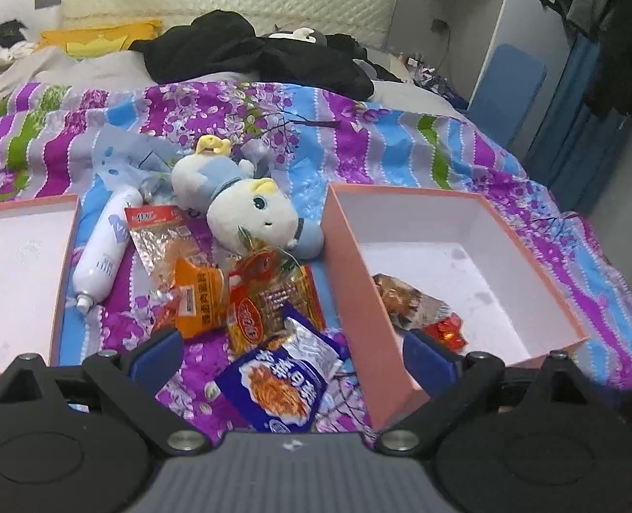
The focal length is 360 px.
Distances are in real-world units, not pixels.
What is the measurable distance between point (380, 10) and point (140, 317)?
2.039 meters

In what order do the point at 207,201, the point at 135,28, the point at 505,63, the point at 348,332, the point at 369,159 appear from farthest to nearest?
the point at 505,63 > the point at 135,28 > the point at 369,159 > the point at 207,201 > the point at 348,332

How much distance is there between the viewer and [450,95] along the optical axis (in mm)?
1848

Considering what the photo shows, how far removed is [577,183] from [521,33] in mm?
1017

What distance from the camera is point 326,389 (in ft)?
1.370

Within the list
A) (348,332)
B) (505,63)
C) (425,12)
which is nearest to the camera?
(348,332)

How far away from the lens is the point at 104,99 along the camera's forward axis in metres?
0.674

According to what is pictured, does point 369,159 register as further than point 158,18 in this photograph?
No

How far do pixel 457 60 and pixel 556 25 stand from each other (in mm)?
741

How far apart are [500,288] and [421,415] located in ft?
1.948

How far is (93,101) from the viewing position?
0.662 m

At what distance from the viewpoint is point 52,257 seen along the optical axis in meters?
0.453

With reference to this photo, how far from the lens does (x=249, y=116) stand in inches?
27.39

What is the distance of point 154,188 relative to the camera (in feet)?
1.876

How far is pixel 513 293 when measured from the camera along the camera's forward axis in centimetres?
55.0

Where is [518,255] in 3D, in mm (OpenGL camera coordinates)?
(337, 0, -537)

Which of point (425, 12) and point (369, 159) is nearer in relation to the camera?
point (369, 159)

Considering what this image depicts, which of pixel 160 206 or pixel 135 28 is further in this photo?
pixel 135 28

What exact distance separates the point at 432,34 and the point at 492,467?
2417 mm

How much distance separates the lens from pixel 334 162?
776mm

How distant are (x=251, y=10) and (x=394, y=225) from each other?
1.595 meters

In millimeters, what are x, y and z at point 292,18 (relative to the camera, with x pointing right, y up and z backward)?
(-108, 1260, -1626)

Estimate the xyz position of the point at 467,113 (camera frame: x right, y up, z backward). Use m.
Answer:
(0.883, 0.812, -1.841)
